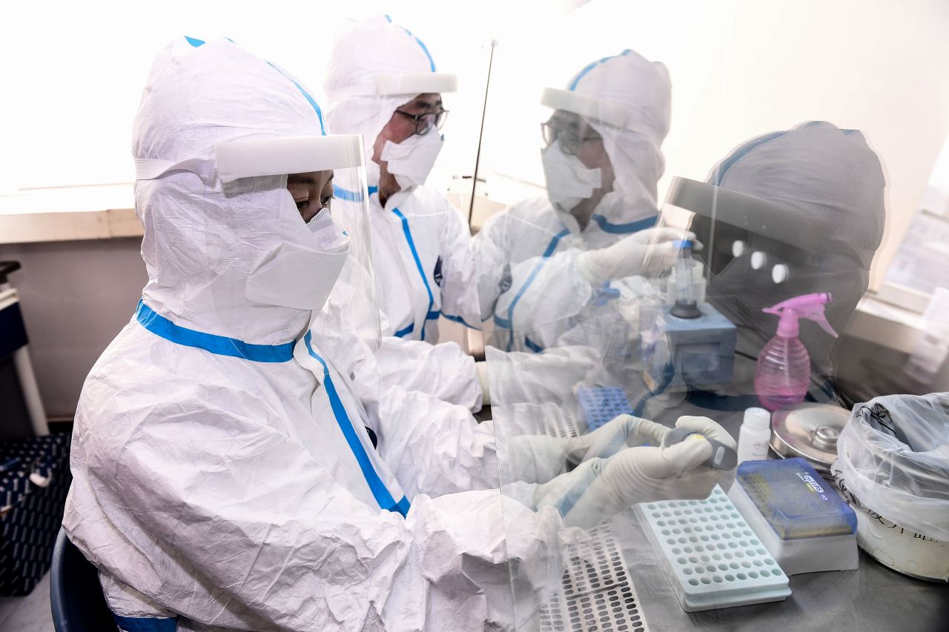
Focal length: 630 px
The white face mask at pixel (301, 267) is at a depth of 72 centimetres.
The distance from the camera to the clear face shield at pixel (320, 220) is 76 centimetres.
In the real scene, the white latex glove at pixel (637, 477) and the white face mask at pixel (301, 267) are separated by 43 centimetres, point to point.
